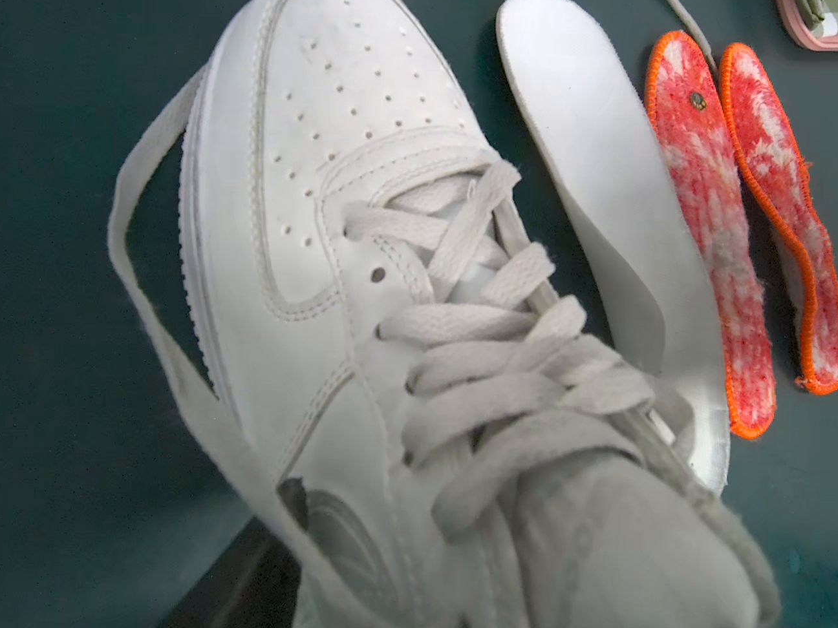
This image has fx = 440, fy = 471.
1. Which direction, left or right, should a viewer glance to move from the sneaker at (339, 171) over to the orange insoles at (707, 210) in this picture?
right
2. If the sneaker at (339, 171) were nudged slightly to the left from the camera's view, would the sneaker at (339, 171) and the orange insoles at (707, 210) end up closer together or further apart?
further apart
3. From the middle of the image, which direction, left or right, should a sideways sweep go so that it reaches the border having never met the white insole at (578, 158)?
left
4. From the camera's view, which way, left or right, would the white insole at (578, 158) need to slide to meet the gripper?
left
